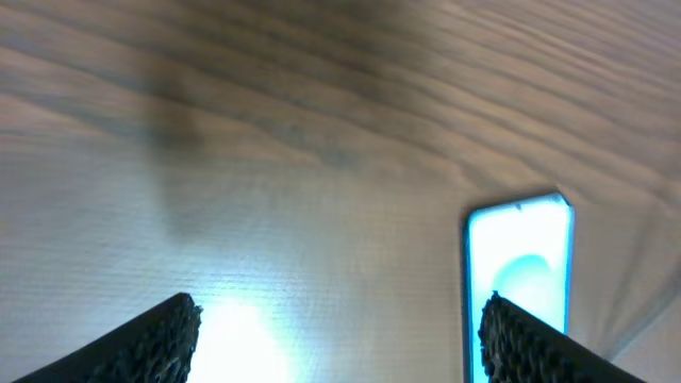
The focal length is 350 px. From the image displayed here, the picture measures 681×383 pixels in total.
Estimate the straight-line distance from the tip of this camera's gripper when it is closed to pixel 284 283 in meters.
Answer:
0.078

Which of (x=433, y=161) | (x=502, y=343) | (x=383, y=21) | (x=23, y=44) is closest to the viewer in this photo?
(x=502, y=343)

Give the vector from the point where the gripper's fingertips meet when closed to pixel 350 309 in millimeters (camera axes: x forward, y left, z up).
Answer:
(87, -5, -28)

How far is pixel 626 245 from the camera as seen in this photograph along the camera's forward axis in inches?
9.69

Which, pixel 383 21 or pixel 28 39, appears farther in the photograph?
pixel 383 21

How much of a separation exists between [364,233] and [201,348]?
0.309 ft

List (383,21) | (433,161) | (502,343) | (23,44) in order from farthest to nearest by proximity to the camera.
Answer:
(433,161)
(383,21)
(23,44)
(502,343)

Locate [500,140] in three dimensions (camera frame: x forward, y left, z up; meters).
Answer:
(0.196, -0.089, 0.029)

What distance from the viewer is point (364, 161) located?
171 mm

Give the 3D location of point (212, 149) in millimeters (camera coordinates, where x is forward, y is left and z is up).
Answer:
(148, 56, 18)

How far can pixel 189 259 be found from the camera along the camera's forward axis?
5.98 inches

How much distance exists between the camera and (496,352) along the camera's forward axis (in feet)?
0.287

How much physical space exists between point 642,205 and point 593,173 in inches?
2.34

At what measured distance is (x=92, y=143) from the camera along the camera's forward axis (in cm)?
13.3

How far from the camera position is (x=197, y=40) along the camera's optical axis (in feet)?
0.456

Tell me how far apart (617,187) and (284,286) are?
0.231 metres

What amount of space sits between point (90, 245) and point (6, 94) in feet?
0.202

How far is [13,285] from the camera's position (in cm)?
13.2

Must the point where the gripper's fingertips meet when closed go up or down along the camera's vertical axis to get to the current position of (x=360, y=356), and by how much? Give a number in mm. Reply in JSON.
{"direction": "down", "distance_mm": 57}

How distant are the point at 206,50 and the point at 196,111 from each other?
0.082 ft

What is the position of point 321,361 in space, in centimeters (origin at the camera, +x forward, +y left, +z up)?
(18.1, 1.1, -8.9)

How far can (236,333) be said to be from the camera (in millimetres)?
164

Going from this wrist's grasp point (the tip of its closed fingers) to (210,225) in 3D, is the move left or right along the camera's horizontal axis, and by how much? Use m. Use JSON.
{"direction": "left", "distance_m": 0.058}

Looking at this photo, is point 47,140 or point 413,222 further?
point 413,222

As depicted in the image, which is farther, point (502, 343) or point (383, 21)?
point (383, 21)

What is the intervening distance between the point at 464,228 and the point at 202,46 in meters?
0.160

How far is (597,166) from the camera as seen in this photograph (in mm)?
224
